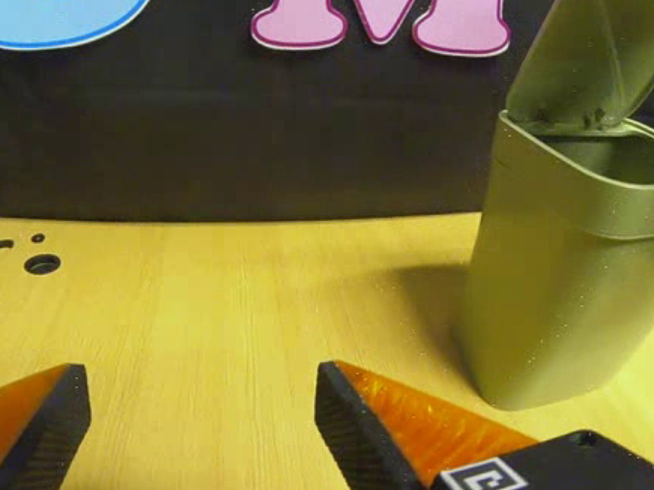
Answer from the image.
### Camera distance of the wooden desk near (190, 326)? Roughly is fine.
534 mm

### The spot at pixel (388, 149) — depth? Roughly is fine.
663 mm

### the depth at the garbage bin near (588, 266)? Roughly is fine.
344 mm

### i need the depth for the spot at pixel (245, 223)
Roughly is fine.
746 mm

